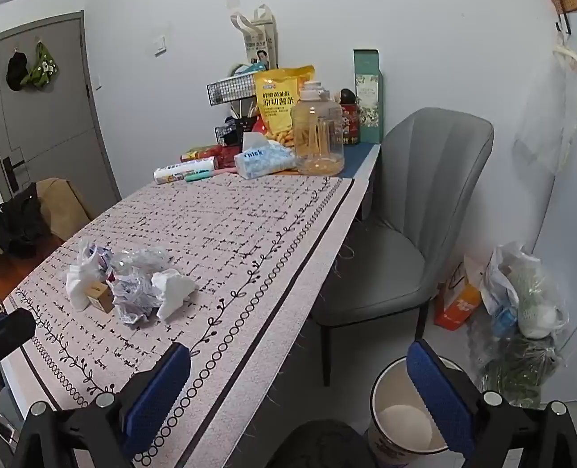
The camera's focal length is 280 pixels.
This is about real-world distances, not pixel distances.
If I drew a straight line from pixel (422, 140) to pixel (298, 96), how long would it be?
41.8 centimeters
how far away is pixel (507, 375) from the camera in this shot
59.1 centimeters
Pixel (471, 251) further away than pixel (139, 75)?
no
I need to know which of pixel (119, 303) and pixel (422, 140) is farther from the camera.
pixel (422, 140)
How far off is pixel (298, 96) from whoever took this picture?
74.1 centimeters
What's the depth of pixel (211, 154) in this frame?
79.7 centimeters
